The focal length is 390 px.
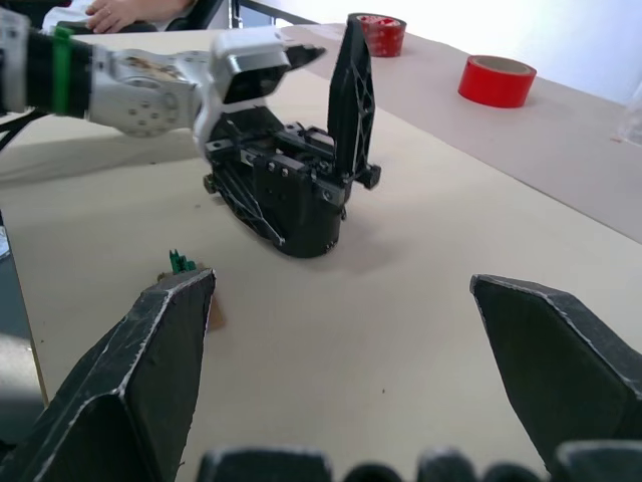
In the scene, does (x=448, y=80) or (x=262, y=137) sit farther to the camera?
(x=448, y=80)

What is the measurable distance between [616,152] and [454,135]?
190 millimetres

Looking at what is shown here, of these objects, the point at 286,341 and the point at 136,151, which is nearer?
the point at 286,341

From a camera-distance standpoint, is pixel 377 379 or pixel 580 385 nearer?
pixel 580 385

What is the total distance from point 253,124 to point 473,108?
36.4 cm

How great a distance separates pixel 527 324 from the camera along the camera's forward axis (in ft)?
0.266

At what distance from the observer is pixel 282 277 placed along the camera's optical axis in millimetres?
241

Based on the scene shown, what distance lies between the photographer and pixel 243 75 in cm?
24.0

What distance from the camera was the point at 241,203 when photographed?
0.263 metres

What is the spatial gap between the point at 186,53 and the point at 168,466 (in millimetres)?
327

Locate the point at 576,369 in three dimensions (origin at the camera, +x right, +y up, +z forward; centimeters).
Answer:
(4.4, -2.2, 6.7)

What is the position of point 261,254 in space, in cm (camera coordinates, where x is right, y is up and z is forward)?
(-4.0, -0.8, 25.6)

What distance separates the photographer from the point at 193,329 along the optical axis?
0.279 feet

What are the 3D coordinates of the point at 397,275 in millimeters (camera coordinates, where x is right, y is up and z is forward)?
(47, -21, 252)

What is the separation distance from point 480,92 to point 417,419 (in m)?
0.487

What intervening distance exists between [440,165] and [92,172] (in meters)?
0.308

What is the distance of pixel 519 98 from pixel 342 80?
0.446 metres

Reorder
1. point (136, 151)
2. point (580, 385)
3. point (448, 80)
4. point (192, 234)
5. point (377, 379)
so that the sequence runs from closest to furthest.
point (580, 385) → point (377, 379) → point (192, 234) → point (136, 151) → point (448, 80)

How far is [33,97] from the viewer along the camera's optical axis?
27.4cm

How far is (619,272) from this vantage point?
0.899ft

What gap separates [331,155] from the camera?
0.761 ft

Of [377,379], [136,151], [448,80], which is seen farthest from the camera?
[448,80]

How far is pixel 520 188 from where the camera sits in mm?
360
